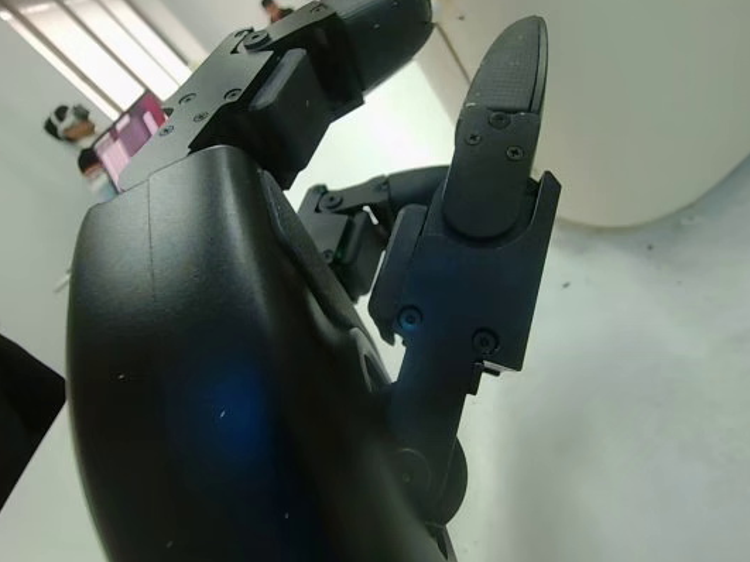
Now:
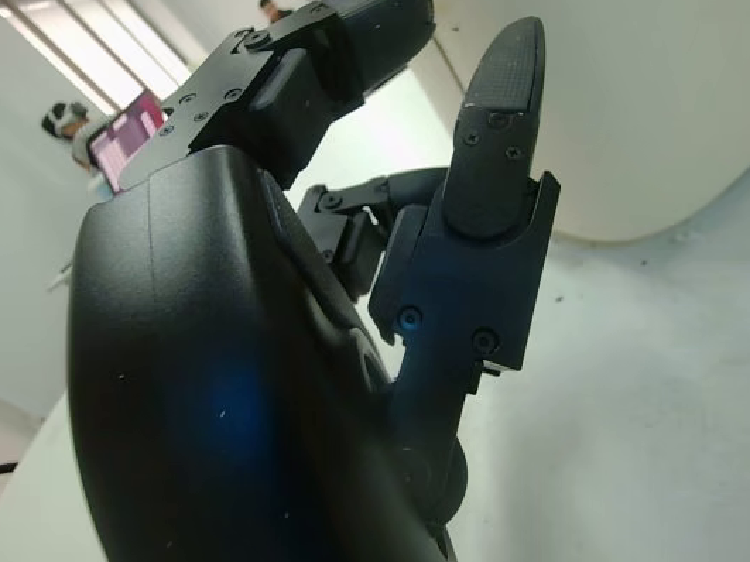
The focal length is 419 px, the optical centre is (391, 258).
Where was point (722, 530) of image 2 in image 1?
[729, 508]
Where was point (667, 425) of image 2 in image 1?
[673, 407]
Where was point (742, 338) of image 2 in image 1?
[747, 319]
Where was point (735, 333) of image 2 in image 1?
[740, 315]
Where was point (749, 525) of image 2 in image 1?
out of view
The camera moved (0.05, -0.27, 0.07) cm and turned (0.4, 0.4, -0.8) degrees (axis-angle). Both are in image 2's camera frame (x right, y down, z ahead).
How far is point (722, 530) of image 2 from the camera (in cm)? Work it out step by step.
Match in image 1: (729, 508)
Lens distortion: small
Corrected for the turn = (729, 508) rotated by (-0.4, -0.4, 0.8) degrees = (722, 515)
Parallax in y = 515 - 530 = -15 px
Pixels from centre = 515 - 258 = 257 px
Depth = (focal length × move down - pixels from centre × move ahead) / parallax = (419 × (-0.27) - 257 × 0.07) / (-15) = (-113.13 - 17.99) / (-15) = -131.12 / (-15) = 8.7 cm
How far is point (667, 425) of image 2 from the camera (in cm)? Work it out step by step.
Match in image 1: (673, 407)
Lens distortion: small
Corrected for the turn = (673, 407) rotated by (-0.4, -0.4, 0.8) degrees = (667, 414)
Parallax in y = 414 - 425 = -11 px
Pixels from centre = 414 - 258 = 156 px
Depth = (focal length × move down - pixels from centre × move ahead) / parallax = (419 × (-0.27) - 156 × 0.07) / (-11) = (-113.13 - 10.92) / (-11) = -124.05 / (-11) = 11.3 cm
